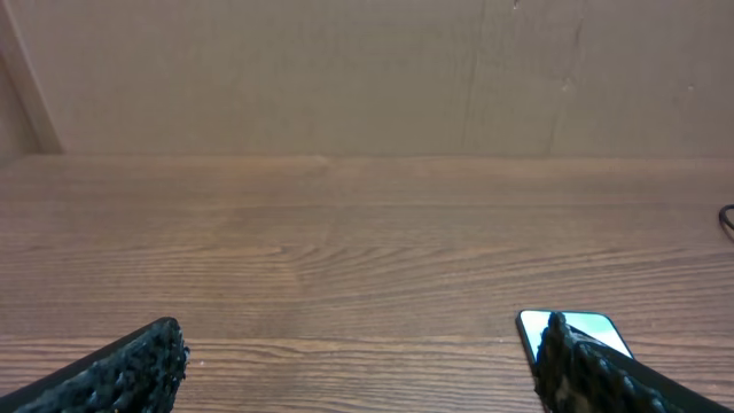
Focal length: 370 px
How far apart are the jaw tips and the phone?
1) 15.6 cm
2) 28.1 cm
2

